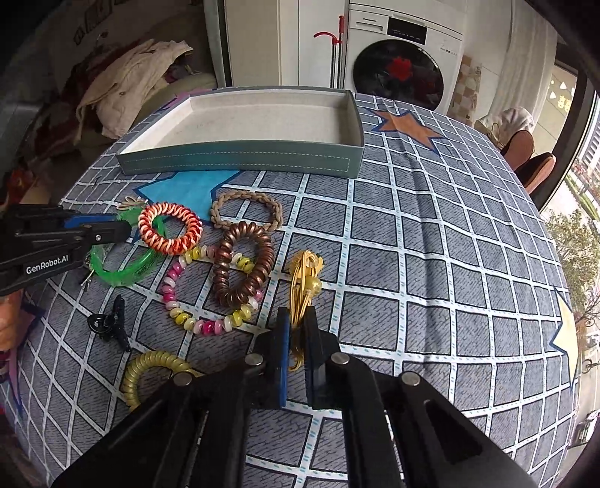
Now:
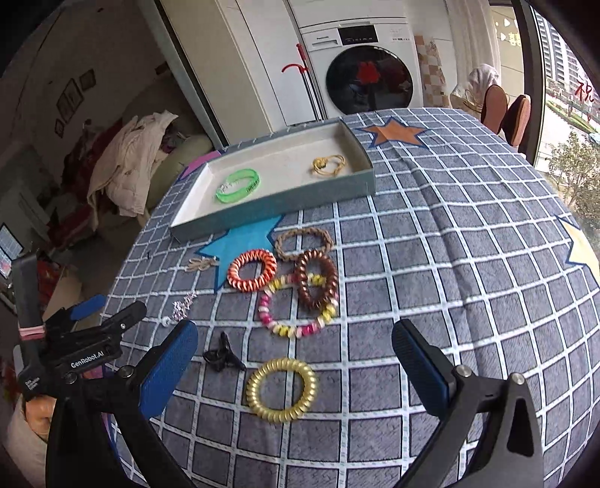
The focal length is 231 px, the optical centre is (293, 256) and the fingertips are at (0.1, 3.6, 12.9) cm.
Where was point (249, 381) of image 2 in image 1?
[129, 367]
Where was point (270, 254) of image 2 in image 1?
[197, 214]
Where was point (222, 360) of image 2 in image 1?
[108, 331]
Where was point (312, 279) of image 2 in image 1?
[238, 261]
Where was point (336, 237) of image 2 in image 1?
[290, 216]
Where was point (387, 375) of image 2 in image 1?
[292, 424]
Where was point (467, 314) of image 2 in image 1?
[424, 376]
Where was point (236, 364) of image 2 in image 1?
[120, 341]
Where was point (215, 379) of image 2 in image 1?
[102, 349]
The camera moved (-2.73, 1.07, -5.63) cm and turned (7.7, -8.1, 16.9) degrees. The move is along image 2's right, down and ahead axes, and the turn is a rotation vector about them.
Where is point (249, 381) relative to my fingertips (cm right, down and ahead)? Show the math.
Match in image 1: (129, 367)
Lens distortion: too large to triangulate
Depth by eye ≈ 16.2 cm
Right of the camera ≈ -3.5 cm
Down from the camera ≈ 9.9 cm
From the fingertips = (right, down, depth) - fingertips = (-3.5, 9.9, 16.2) - (0.1, 3.6, 12.9) = (-3.6, 6.3, 3.3) cm
Between the fingers? no
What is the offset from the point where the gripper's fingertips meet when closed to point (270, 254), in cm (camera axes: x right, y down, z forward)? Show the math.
Match in image 1: (197, 214)
Lens distortion: too large to triangulate
Depth by eye ≈ 23.8 cm
Right of the camera = (x - centre x) · depth / focal length = (270 - 293) · 23.8 / 231 = -2.4 cm
Down from the camera = (y - centre y) · depth / focal length = (254 - 256) · 23.8 / 231 = -0.2 cm
From the fingertips = (right, down, depth) - fingertips = (-2.4, -0.2, 23.8) - (0.1, 3.6, 12.9) = (-2.5, -3.8, 10.9) cm
Between the fingers? no
